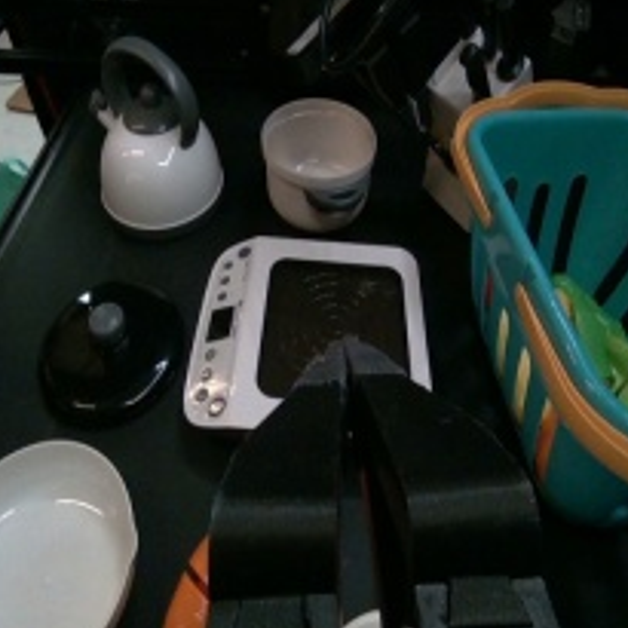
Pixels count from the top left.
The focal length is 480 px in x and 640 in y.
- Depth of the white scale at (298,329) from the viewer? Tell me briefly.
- 15.1 in from the camera.
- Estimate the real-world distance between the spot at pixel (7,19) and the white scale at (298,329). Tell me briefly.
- Roughly 27.9 in in a straight line.
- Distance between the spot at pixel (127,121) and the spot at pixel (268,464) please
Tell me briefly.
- About 17.8 in apart.
